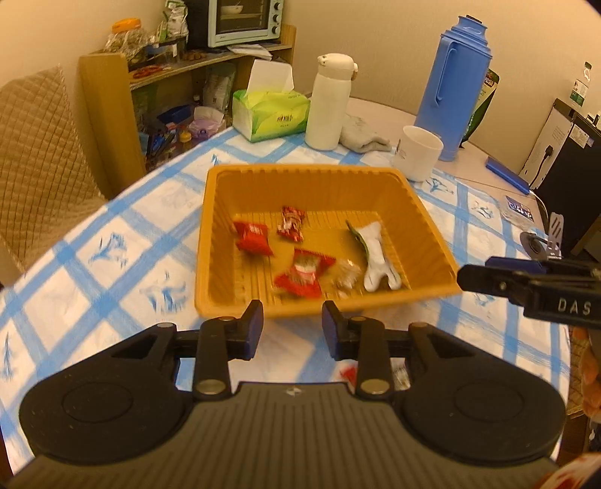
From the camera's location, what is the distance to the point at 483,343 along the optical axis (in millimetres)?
281

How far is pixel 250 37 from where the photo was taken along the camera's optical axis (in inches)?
39.64

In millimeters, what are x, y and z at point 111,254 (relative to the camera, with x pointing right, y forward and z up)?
(-238, 312, -22)

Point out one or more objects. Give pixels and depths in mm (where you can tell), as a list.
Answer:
- orange tray [225,241]
- checked bench [112,241]: 325 mm
- white packet [378,260]: 325 mm
- small clear-wrapped sweet [346,277]

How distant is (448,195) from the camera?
0.481 metres

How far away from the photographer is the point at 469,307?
1.045 ft

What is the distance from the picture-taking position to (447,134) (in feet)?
1.787

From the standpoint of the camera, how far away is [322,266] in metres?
0.310

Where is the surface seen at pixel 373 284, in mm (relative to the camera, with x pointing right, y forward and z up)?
(90, 302, -52)

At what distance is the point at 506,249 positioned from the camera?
1.327ft

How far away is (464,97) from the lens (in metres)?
0.477

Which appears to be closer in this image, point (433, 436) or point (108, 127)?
point (433, 436)

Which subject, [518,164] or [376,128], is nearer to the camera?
[376,128]

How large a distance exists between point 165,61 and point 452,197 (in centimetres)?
99.2

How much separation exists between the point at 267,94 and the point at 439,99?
36.9 cm

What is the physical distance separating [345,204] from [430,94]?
1.141ft

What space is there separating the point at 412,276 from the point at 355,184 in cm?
15.1

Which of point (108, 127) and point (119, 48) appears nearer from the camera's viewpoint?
point (119, 48)
